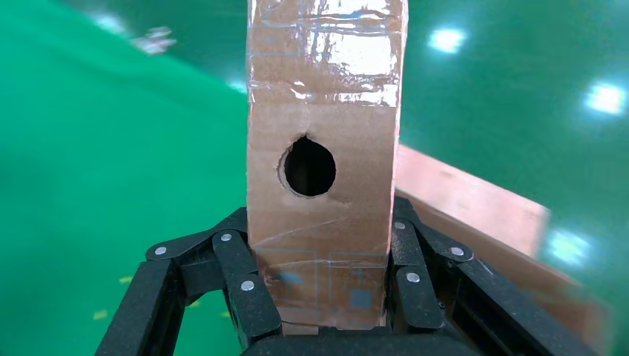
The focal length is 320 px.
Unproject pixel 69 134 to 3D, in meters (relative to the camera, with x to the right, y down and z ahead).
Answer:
(-0.438, -0.083, 0.567)

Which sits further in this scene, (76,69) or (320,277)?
(76,69)

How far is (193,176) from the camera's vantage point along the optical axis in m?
0.553

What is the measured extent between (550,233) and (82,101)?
83.5 cm

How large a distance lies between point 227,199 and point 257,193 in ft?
1.479

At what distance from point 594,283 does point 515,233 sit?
131 millimetres

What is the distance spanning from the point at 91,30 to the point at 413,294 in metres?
0.778

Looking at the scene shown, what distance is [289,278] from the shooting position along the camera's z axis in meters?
0.110

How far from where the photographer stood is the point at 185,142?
56.4cm

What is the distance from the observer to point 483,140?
55.5cm

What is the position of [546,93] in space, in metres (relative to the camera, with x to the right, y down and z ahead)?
(0.410, -0.157, 0.573)

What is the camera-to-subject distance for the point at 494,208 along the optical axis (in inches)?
20.75

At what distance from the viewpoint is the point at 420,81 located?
58.8 centimetres

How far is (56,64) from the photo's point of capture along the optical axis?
60.2cm

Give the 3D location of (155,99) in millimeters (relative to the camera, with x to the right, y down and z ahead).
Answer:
(-291, -149, 581)

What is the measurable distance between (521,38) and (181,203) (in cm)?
68.3

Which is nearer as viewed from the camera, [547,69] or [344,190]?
[344,190]

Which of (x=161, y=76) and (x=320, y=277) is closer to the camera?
(x=320, y=277)

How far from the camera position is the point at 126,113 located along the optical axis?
57.5 centimetres

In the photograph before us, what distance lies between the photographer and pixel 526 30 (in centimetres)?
60.0

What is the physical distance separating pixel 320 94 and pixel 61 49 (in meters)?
0.741
